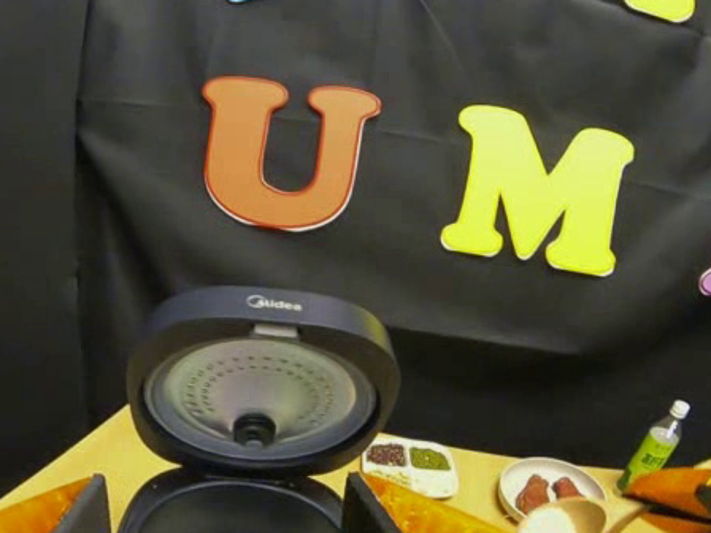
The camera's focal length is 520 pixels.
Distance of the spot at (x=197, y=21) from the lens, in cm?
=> 82.7
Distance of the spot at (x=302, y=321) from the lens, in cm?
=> 33.2
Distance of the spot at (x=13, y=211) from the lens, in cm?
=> 74.2
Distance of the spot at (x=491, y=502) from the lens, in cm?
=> 66.6
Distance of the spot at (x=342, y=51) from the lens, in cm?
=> 82.6
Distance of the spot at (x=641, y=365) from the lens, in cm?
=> 86.7
